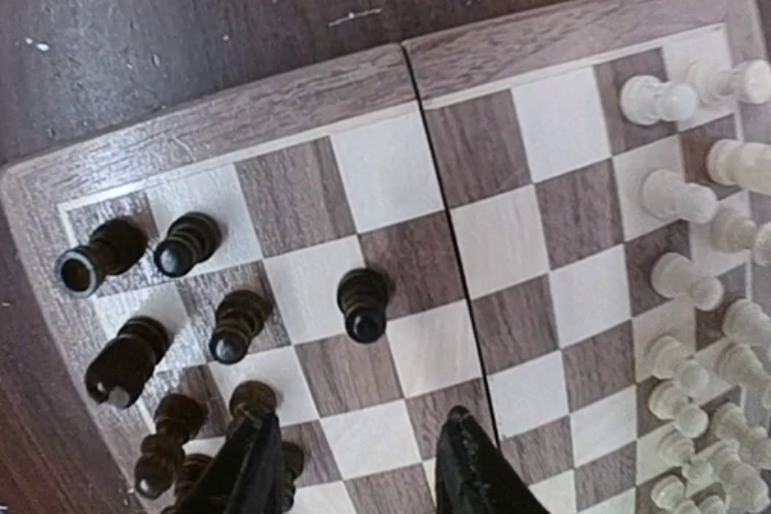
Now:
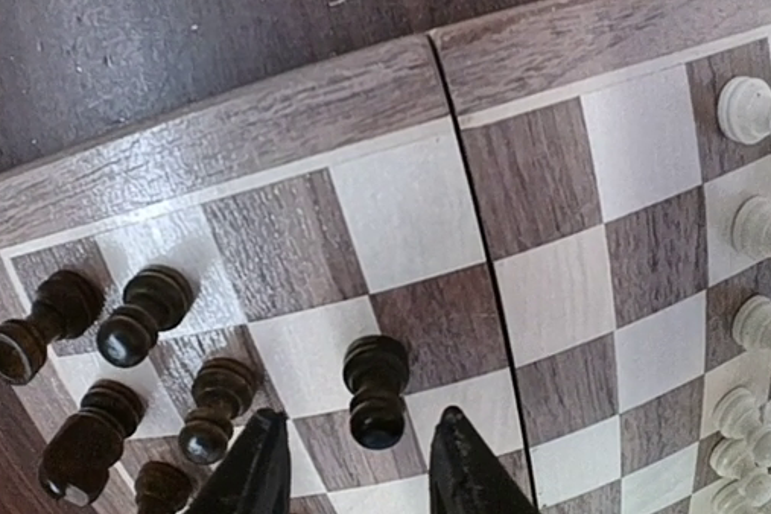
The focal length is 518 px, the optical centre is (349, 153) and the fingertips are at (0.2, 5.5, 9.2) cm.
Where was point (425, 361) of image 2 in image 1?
[399, 291]
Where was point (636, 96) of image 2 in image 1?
[554, 89]
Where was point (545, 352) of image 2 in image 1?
[493, 287]
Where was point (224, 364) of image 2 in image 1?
[242, 293]
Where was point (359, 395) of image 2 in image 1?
[351, 302]
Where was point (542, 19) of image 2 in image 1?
[482, 33]
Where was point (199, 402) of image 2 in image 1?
[223, 320]
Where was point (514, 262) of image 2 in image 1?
[466, 211]
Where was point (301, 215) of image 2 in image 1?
[309, 171]
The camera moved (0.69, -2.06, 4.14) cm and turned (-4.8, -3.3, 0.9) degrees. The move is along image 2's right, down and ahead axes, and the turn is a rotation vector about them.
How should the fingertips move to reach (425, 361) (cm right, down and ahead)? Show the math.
In image 1: (399, 291)
Lens distortion: small
Corrected for the turn = (399, 291) rotated by (4.8, 3.3, -0.9) degrees = (430, 245)
Disparity in y = 245 − 361 = -116 px
Pixels from centre = 245 − 153 = 92 px
Depth = (focal length × move down − pixels from centre × move ahead) ÷ disparity = (518 × (-2.06) − 92 × 4.14) ÷ (-116) = (-1067.08 − 380.88) ÷ (-116) = -1447.96 ÷ (-116) = 12.5 cm
Right of the camera ≈ 1.9 cm
Down from the camera ≈ 5.3 cm
From the fingertips = (right, down, depth) − fingertips = (1.9, 5.3, 12.5) − (0.2, 5.5, 9.2) = (1.7, -0.2, 3.3) cm
If I closed now, would that point be between the fingertips? no
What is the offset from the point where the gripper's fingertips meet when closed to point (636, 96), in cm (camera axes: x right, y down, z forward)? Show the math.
In image 1: (554, 89)
Lens distortion: significant, but it mostly cancels in the depth
Corrected for the turn = (554, 89) rotated by (4.8, 3.3, -0.9) degrees = (591, 39)
Disparity in y = 39 − 96 = -57 px
Pixels from centre = 39 − 153 = -114 px
Depth = (focal length × move down − pixels from centre × move ahead) ÷ disparity = (518 × (-2.06) − (-114) × 4.14) ÷ (-57) = (-1067.08 − (-471.96)) ÷ (-57) = -595.12 ÷ (-57) = 10.4 cm
Right of the camera ≈ 6.4 cm
Down from the camera ≈ -1.3 cm
From the fingertips = (right, down, depth) − fingertips = (6.4, -1.3, 10.4) − (0.2, 5.5, 9.2) = (6.2, -6.8, 1.2) cm
If I closed now, would that point be between the fingertips? no
